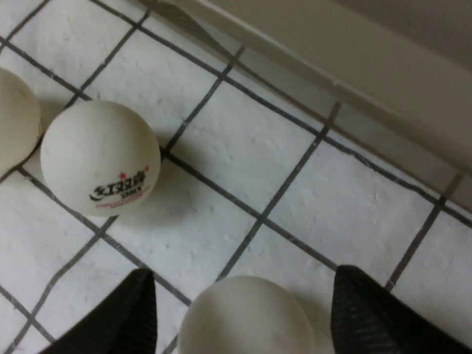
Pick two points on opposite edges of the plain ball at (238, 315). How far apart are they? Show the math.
Real size: about 3.5 cm
Opposite edges: (186, 315), (305, 315)
Apparent size = 305 - 186 = 119 px
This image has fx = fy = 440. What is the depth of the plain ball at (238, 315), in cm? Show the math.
Depth = focal length * real size / apparent size = 440 * 3.5 / 119 = 12.9 cm
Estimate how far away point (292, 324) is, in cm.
12.4
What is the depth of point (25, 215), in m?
0.183
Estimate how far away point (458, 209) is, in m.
0.157
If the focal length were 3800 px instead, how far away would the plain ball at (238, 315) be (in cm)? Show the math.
Depth = focal length * real size / apparent size = 3800 * 3.5 / 119 = 111.8 cm
